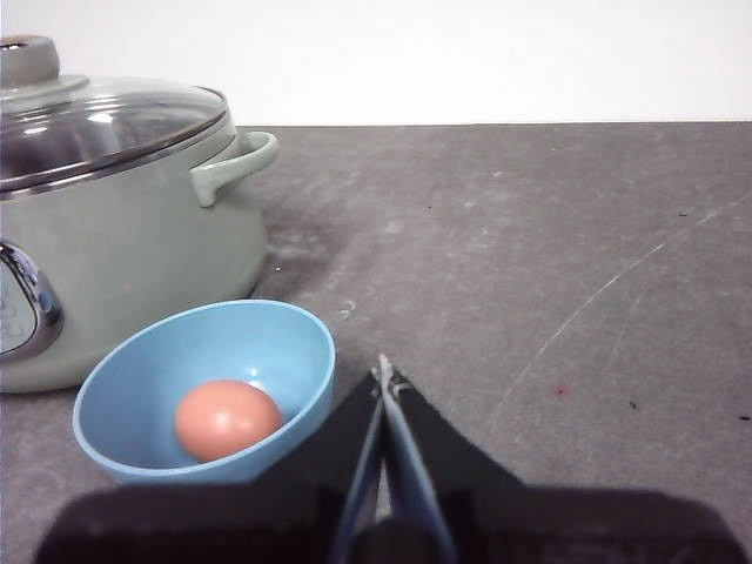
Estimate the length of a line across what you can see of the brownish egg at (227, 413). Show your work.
Physical size ≈ 4.7 cm
Edge pixels: (177, 439), (265, 395)
Size in pixels = √((265 - 177)² + (439 - 395)²) = 98 px
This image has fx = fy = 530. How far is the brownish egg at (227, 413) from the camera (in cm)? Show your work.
Distance from the camera = focal length · physical size / size in pixels = 530 · 4.7 / 98 = 25.4 cm
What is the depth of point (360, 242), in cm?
47.6
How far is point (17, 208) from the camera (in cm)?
26.0
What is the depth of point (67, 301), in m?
0.285
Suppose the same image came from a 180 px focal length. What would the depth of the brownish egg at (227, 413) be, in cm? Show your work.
Distance from the camera = focal length · physical size / size in pixels = 180 · 4.7 / 98 = 8.6 cm
